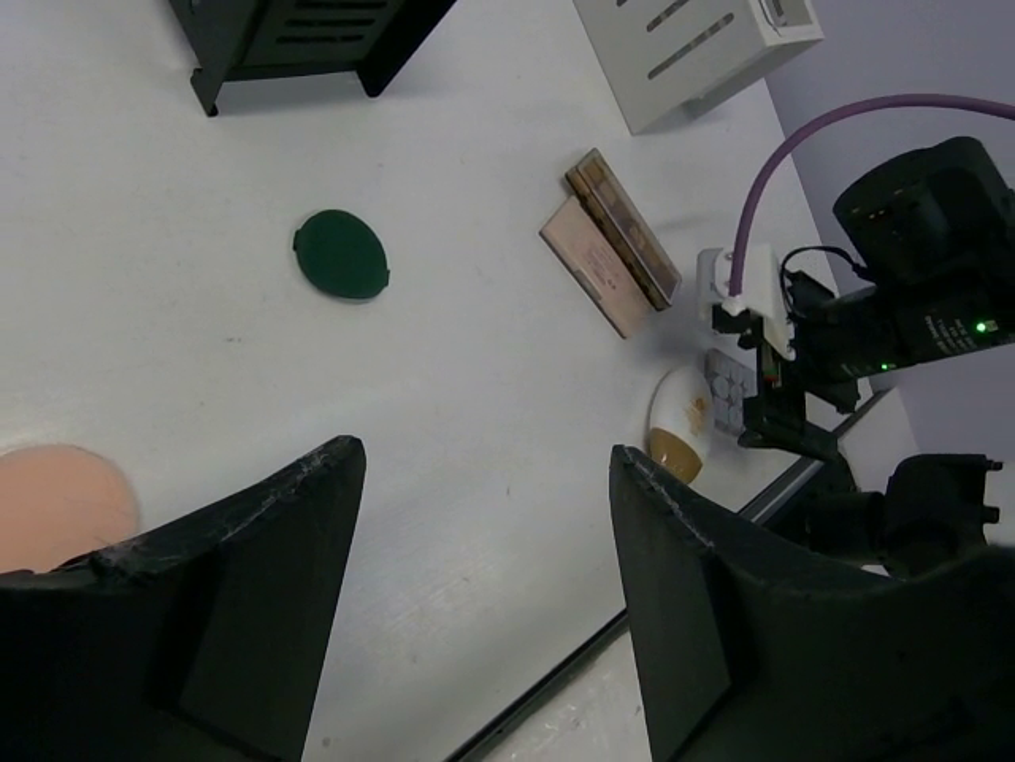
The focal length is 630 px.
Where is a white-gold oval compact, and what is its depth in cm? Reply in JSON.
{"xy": [677, 427], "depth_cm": 45.6}
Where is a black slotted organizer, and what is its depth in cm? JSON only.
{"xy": [302, 38], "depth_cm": 30.1}
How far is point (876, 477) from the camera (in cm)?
67.5
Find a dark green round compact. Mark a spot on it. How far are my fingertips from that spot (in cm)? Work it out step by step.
Where the fingertips would meet: pixel (481, 456), depth ~ 14.9 cm
Dark green round compact: pixel (343, 254), depth ~ 33.9 cm
Ahead = object depth - fingertip depth = 33.9 - 14.9 = 19.0 cm
Right of the fingertips ~ -8.3 cm
Down from the fingertips ~ -8.8 cm
Total distance = sqrt(ahead**2 + right**2 + down**2) = sqrt(19.0**2 + (-8.3)**2 + (-8.8)**2) = 22.5 cm
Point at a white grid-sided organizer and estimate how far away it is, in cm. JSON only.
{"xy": [697, 54], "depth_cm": 46.6}
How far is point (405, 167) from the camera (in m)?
0.381
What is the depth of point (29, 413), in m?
0.246
